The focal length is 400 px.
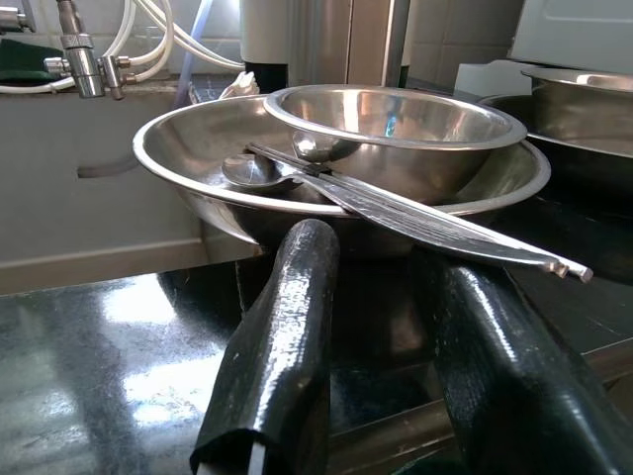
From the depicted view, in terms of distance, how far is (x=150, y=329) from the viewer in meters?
0.12

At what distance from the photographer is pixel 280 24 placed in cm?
43.0

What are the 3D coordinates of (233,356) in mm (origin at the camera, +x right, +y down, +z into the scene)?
(-13, 20, 62)

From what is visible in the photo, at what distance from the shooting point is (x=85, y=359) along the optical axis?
0.11 metres

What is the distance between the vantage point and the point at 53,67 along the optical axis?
1.153 ft

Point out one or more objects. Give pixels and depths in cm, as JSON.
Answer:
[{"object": "spoon", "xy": [252, 170], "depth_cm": 21.3}, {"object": "wide steel plate", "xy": [178, 164], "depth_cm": 19.6}, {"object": "long flat utensil", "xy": [436, 222], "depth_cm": 10.0}, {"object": "smaller steel bowl", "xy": [396, 114], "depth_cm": 23.8}]

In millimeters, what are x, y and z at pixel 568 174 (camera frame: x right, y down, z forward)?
(139, -30, 221)

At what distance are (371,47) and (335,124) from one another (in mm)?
169

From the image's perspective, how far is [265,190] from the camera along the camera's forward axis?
19.1cm

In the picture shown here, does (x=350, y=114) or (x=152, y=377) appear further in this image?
(x=350, y=114)

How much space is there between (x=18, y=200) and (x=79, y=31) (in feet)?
0.86

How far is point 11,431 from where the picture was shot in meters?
0.09

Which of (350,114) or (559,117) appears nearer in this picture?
(350,114)

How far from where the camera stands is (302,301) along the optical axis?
6.7 cm

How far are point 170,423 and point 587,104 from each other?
290mm

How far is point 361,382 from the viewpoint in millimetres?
109

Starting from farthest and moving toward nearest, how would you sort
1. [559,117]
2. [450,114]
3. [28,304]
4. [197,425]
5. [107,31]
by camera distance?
[107,31] > [559,117] > [450,114] > [28,304] > [197,425]

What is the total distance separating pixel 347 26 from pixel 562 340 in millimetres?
349
